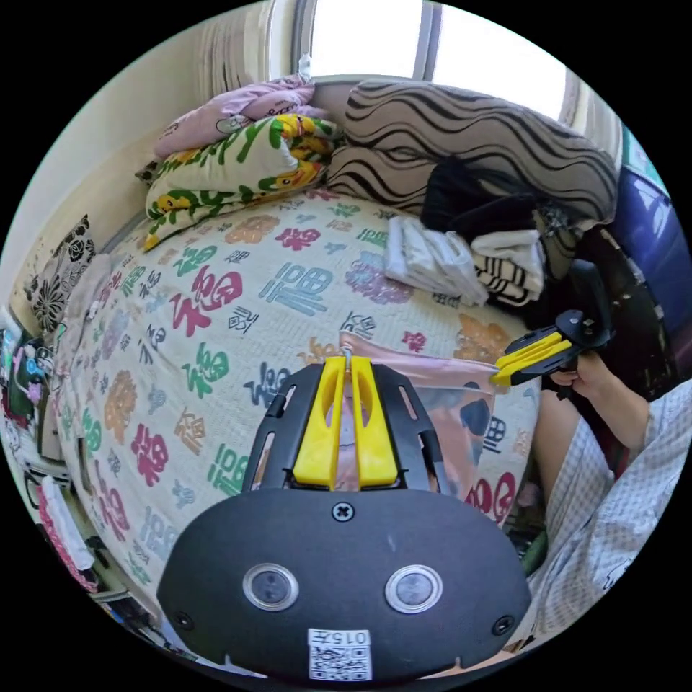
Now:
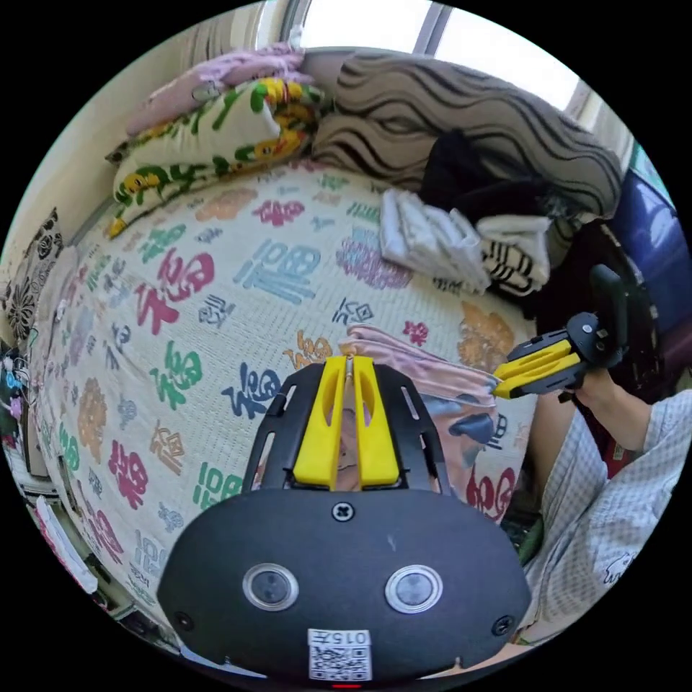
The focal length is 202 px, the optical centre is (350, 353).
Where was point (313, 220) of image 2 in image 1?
[327, 245]
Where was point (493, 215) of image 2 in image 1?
[486, 233]
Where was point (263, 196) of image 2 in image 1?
[284, 223]
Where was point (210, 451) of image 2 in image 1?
[228, 434]
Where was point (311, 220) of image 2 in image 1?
[325, 245]
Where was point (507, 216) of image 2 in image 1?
[499, 233]
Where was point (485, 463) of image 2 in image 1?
[482, 466]
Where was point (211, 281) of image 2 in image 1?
[239, 295]
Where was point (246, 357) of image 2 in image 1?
[266, 357]
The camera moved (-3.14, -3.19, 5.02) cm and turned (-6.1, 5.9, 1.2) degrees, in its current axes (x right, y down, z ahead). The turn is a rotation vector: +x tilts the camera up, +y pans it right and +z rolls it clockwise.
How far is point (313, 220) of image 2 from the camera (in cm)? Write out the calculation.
In image 1: (327, 245)
Lens distortion: too large to triangulate
Depth by eye: about 41.4 cm
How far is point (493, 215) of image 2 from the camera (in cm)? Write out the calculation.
In image 1: (486, 233)
Lens distortion: too large to triangulate
Depth by eye: about 29.6 cm
